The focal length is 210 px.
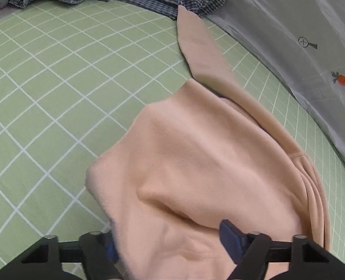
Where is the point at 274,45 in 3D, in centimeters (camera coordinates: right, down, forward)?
(26.2, -26.2, 46.7)

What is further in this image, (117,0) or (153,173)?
(117,0)

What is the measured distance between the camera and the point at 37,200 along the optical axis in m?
0.159

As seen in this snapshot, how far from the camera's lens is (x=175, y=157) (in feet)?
0.573

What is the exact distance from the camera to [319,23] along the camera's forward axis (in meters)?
0.346

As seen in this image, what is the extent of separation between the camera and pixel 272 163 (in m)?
0.203

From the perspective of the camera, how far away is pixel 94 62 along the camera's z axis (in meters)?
0.267

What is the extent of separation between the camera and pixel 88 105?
9.04 inches

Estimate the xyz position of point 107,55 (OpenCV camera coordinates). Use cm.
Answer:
(-9.5, -12.9, 28.4)

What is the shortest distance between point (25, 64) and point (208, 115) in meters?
0.250

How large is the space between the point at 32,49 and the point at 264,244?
34.9 cm

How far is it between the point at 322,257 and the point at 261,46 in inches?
22.01

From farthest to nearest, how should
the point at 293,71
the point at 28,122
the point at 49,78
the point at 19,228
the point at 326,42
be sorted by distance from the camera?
the point at 293,71 → the point at 326,42 → the point at 49,78 → the point at 28,122 → the point at 19,228

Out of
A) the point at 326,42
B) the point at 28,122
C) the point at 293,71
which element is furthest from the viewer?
the point at 293,71

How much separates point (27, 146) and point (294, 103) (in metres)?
0.570

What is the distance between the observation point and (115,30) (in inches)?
12.74

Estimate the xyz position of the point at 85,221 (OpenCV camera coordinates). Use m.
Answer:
(-0.080, 0.072, 0.169)

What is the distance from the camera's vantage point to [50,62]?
0.785 feet

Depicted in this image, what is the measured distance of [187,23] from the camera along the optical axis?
0.426m

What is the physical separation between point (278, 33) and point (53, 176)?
560mm

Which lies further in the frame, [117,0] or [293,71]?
[293,71]

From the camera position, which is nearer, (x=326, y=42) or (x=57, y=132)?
(x=57, y=132)

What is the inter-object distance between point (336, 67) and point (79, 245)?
600 mm
